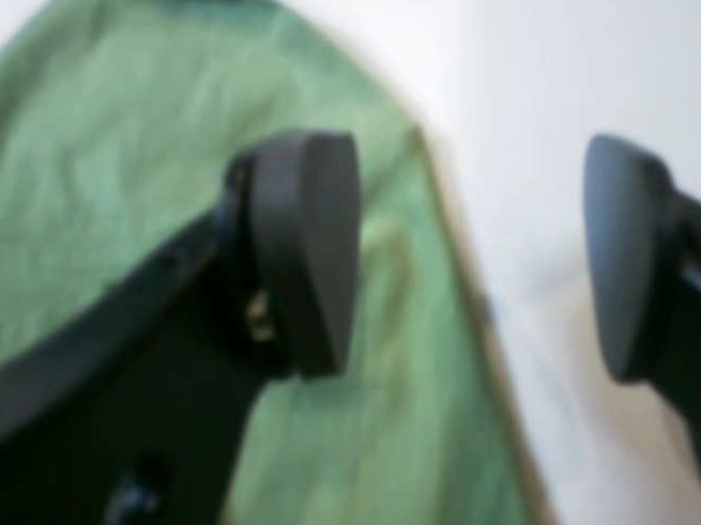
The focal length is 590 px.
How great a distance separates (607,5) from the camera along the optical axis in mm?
148

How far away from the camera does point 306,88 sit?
0.180 m

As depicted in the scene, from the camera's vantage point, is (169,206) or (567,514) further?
(169,206)

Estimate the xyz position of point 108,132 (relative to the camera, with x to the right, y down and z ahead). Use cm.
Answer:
(-7.6, -4.3, 20.6)

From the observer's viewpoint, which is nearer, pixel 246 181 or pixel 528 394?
pixel 246 181

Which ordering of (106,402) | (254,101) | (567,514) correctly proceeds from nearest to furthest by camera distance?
(106,402) < (567,514) < (254,101)

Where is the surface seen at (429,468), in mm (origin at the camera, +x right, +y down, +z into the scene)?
(21, 52, 152)

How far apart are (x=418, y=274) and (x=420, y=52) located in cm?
6.5

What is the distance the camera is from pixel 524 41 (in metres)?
0.156

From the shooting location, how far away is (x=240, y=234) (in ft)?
0.289

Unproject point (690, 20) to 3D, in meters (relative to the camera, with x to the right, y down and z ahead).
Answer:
(0.091, -0.065, 0.139)

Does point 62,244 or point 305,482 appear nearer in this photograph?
point 305,482

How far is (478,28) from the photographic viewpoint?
161 millimetres

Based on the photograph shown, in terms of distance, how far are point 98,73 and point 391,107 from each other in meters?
0.104

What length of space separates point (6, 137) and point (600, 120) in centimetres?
19.5

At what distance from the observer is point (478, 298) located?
153mm

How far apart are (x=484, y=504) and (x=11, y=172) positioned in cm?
18.4

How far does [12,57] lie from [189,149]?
8.3cm

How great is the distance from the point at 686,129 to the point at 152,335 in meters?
0.132

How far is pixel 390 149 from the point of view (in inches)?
6.57

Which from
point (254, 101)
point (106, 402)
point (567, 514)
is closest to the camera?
point (106, 402)

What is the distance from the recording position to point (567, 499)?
13.8 cm

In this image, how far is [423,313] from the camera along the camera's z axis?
0.158m
